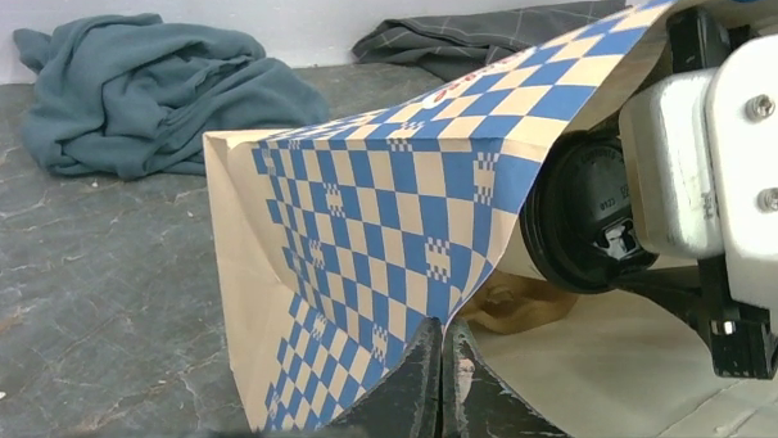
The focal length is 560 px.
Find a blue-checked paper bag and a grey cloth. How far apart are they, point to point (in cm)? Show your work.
Blue-checked paper bag: pixel (367, 202), depth: about 17.3 cm
Grey cloth: pixel (148, 81), depth: about 45.1 cm
Gap in the image plane: about 25.6 cm
Depth gap = 45.1 - 17.3 = 27.8 cm
Total distance = sqrt(gap in the image plane^2 + depth gap^2) = sqrt(25.6^2 + 27.8^2) = 37.8 cm
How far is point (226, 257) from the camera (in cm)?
26.9
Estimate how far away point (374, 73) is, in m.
0.657
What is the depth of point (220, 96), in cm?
46.9
